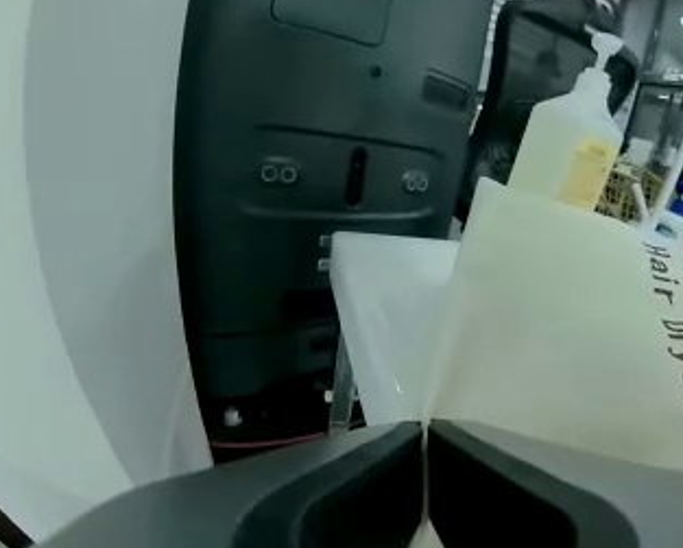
Q: Depth estimate for the surface at (330, 182), please. A rough figure will do.
A: It's 47 cm away.
Q: Out of the surface at (204, 337) and the surface at (195, 127), which one is the farther away?
A: It would be the surface at (204, 337).
Q: How far does the camera sit from the surface at (225, 219)? A rough figure will do.
A: The depth is 45 cm.
Q: Measure how far the surface at (330, 182) and the surface at (225, 219) are from each other. A rough figure will do.
A: Somewhere around 15 cm.
Q: Let me check the distance from the surface at (204, 337) to the surface at (208, 123). A rough figure will do.
A: That's roughly 31 cm.
Q: Depth estimate for the surface at (415, 31), please. A rough figure will do.
A: Around 40 cm.
Q: Give me the depth of the surface at (208, 123). A rough figure will do.
A: 39 cm, roughly.
